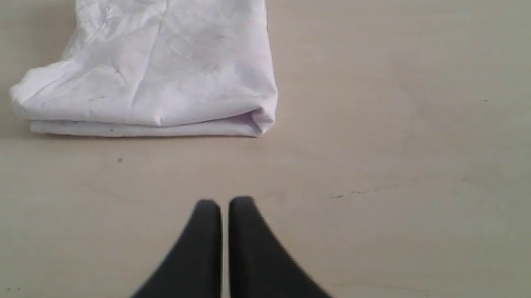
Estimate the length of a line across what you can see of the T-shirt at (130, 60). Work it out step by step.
Actual size ≈ 23.0 cm
Endpoints: (25, 73), (269, 43)
Apparent size = √((269 − 25)² + (73 − 43)²) = 246 px
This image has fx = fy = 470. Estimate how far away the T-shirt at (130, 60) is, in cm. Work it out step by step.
Depth = focal length × actual size / apparent size = 470 × 23.0 / 246 = 43.9 cm
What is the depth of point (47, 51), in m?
0.554
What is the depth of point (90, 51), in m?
0.490
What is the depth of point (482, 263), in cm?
29.0
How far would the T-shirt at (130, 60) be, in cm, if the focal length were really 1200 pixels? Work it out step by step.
Depth = focal length × actual size / apparent size = 1200 × 23.0 / 246 = 112.2 cm
